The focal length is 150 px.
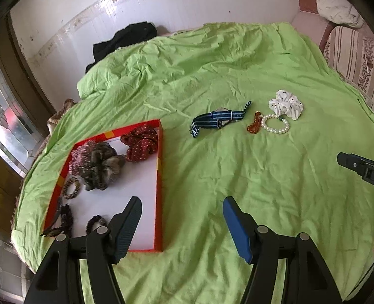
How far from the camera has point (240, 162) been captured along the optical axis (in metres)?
0.24

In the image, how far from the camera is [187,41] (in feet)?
1.48

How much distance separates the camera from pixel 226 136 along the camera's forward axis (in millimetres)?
283

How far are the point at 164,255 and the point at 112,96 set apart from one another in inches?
20.36

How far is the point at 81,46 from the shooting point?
1.979 ft

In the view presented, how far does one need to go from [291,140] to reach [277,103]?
9.4 centimetres

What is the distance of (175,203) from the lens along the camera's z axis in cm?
21.8

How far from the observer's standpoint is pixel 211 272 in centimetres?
13.9

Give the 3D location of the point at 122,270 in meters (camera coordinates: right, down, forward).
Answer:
(-0.091, 0.166, 0.152)

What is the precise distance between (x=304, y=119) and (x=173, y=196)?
33.6cm

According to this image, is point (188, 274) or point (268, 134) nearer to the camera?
point (188, 274)

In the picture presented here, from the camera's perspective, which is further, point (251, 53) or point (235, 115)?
point (251, 53)

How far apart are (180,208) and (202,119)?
18.7cm

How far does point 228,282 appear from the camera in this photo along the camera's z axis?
0.407 ft

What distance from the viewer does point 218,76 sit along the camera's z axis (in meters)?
0.45

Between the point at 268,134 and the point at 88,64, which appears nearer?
the point at 268,134

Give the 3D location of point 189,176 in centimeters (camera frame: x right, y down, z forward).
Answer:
(0.4, 4.0, 24.5)
